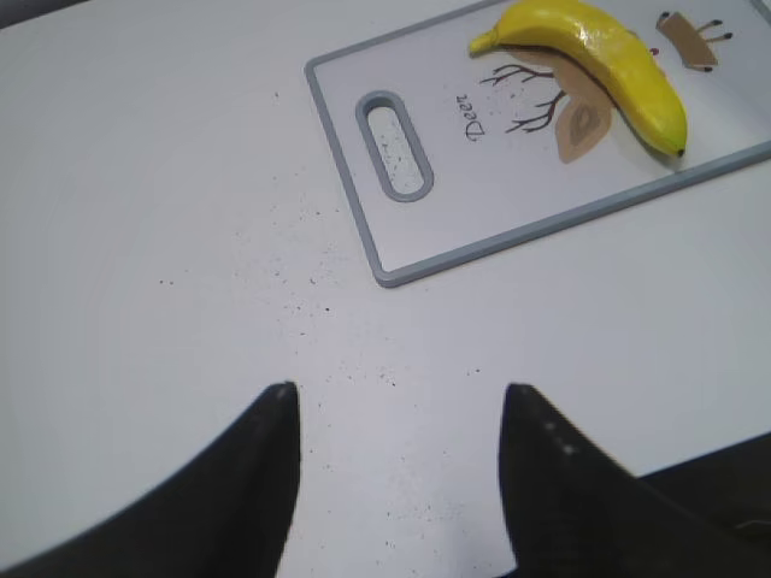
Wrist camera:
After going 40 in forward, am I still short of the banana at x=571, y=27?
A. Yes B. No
B
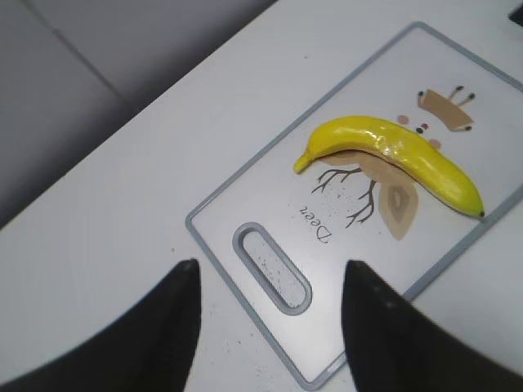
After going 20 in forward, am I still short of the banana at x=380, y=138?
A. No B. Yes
A
